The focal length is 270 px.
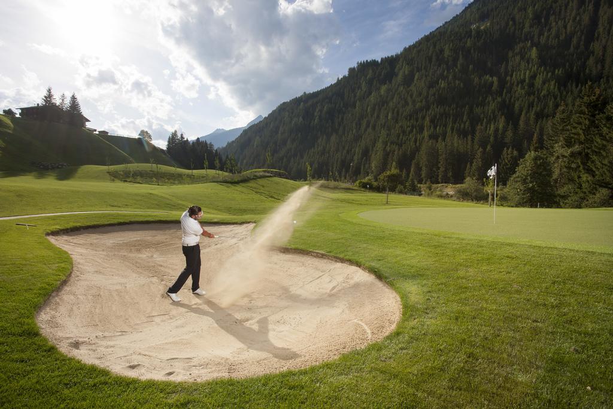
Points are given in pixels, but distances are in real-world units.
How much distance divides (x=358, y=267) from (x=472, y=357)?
20.5 feet

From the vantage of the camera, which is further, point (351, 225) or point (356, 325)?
point (351, 225)

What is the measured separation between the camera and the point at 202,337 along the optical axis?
6.80 m

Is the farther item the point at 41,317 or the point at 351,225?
the point at 351,225

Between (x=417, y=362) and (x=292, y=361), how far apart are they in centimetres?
239

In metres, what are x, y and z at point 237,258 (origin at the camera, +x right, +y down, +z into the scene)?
(-3.54, 2.79, 13.77)

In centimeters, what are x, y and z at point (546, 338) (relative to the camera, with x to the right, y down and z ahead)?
(482, 268, 539)

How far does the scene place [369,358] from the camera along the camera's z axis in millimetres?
5031

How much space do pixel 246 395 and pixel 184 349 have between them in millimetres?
2726

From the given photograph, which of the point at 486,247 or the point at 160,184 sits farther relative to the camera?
the point at 160,184

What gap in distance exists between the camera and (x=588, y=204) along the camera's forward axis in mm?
52250

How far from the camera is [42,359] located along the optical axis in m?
4.80

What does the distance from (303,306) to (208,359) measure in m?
3.62

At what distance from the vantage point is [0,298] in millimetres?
6676

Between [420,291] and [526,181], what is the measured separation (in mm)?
75606

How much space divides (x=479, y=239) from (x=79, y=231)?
924 inches

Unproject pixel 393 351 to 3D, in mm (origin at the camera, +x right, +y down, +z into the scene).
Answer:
(1674, 2849, 5195)

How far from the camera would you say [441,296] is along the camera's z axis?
7504mm

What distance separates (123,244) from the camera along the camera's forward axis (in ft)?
53.1

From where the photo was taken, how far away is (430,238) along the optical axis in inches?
510

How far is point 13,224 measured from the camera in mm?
15984

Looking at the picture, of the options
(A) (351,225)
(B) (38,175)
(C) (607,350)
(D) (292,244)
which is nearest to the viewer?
(C) (607,350)

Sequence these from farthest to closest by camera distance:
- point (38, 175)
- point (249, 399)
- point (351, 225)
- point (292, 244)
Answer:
point (38, 175) > point (351, 225) > point (292, 244) > point (249, 399)
